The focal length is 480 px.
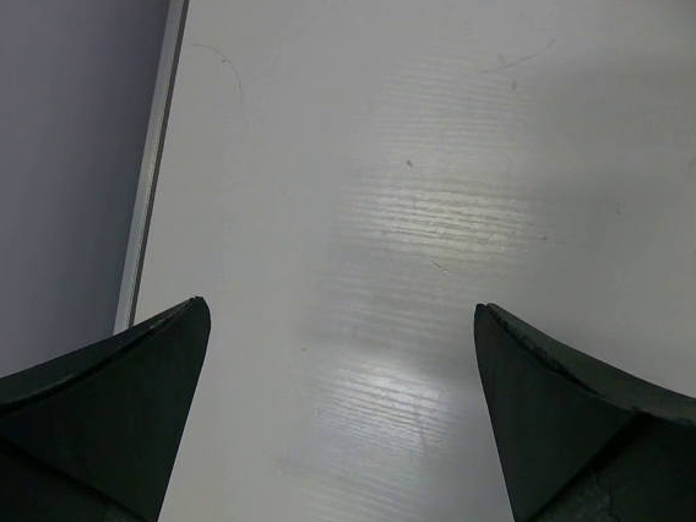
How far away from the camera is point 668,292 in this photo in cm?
21.5

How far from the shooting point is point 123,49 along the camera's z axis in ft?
1.011

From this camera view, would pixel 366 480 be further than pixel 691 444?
Yes

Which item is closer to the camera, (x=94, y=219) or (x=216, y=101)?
(x=216, y=101)

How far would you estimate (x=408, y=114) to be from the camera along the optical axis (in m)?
0.253

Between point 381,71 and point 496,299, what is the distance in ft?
0.446

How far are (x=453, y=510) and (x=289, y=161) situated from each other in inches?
7.97

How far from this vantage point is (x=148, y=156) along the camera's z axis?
1.008 feet

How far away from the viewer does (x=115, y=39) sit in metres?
0.305

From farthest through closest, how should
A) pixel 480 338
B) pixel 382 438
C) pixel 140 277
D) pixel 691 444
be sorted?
pixel 140 277 > pixel 382 438 > pixel 480 338 > pixel 691 444

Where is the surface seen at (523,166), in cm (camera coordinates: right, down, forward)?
(8.7, -4.7, 23.5)

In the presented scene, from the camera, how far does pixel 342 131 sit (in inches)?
10.36

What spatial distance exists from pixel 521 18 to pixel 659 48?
0.218 feet

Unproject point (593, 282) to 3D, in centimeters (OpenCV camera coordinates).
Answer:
(11.7, 1.0, 22.4)

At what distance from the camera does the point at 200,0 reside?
0.964 ft

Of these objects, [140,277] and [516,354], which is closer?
[516,354]

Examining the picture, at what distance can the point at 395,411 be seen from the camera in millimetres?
248

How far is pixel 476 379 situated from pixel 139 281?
0.690ft

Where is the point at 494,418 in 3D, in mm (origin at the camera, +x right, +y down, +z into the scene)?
(40, 43, 130)

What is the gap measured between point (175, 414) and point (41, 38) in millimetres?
249

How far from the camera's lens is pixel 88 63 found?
29.4 cm

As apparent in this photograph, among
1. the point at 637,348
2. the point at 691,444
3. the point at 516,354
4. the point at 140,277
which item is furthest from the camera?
the point at 140,277

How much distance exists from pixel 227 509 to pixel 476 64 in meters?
0.278
